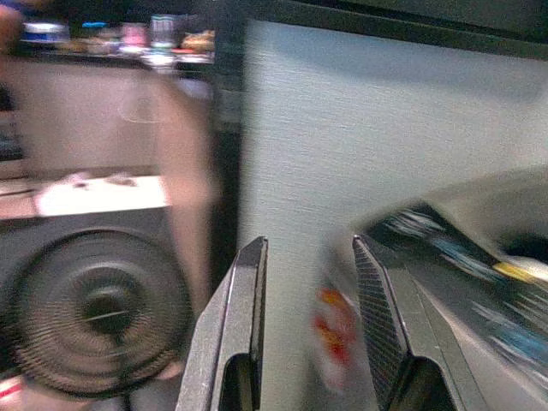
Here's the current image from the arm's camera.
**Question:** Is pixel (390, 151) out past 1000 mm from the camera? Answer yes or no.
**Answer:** No

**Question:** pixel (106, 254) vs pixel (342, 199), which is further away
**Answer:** Pixel (106, 254)

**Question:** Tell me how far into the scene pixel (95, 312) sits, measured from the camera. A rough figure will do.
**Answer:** 636 mm

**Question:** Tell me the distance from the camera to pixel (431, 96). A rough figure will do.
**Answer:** 463 mm

